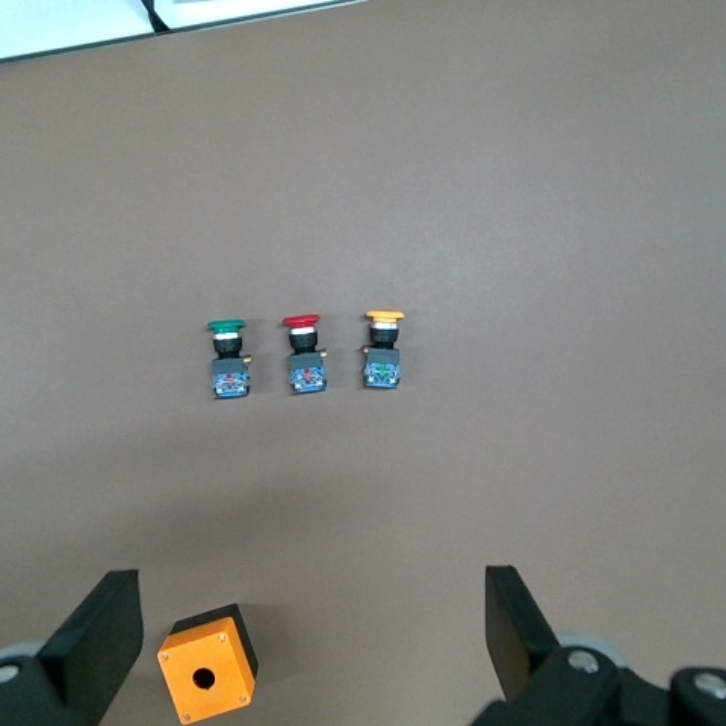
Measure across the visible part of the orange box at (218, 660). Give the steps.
True size ≈ 9.0 cm
Edge pixels: (165, 678), (253, 650)
Size in the image = √((253 - 165)² + (678 - 650)²) = 92 px
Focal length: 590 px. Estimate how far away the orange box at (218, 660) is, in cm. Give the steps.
Depth = focal length × true size / size in the image = 590 × 9.0 / 92 = 57.7 cm
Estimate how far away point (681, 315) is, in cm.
61.6
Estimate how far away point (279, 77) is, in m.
0.595
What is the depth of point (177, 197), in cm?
60.2
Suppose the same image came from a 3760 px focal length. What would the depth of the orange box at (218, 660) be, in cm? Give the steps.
Depth = focal length × true size / size in the image = 3760 × 9.0 / 92 = 367.8 cm
